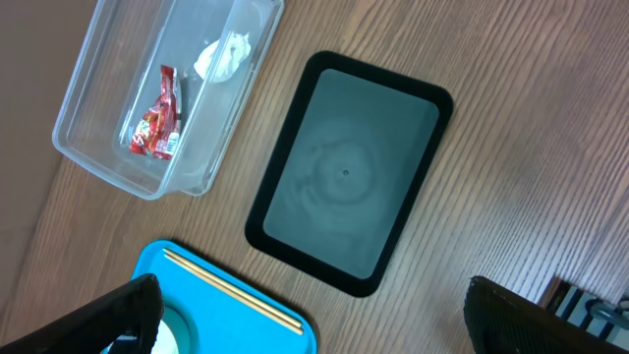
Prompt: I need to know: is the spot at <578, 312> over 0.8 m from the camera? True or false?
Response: False

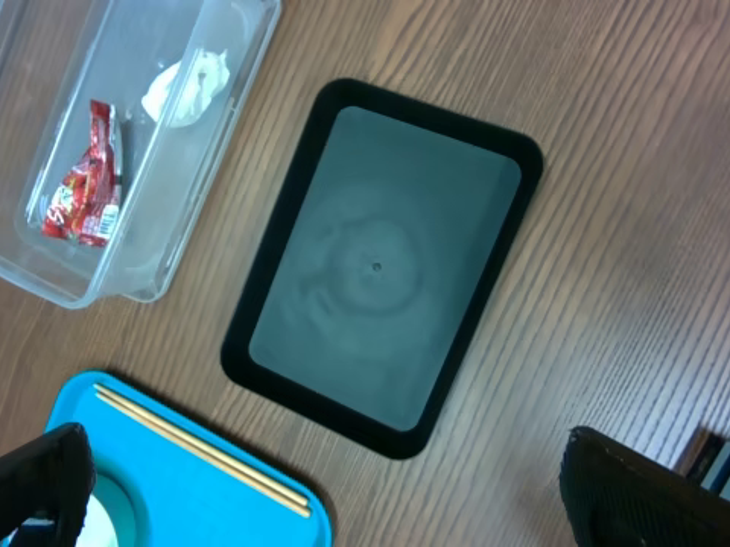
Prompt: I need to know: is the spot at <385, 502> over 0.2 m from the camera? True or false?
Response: True

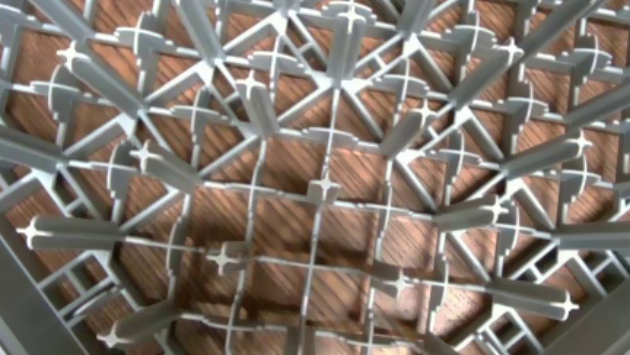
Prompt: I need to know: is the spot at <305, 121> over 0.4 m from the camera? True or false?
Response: False

